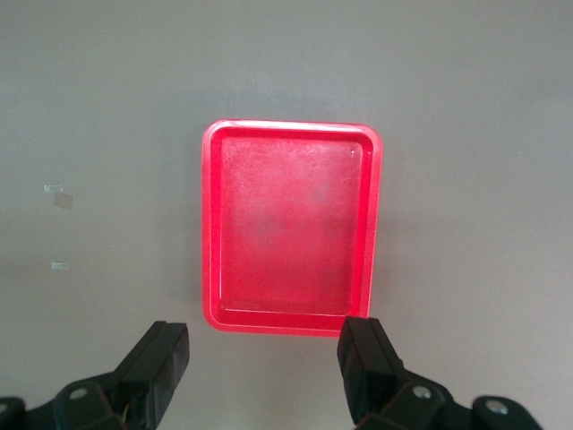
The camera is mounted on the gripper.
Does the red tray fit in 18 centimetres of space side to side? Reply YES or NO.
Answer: NO
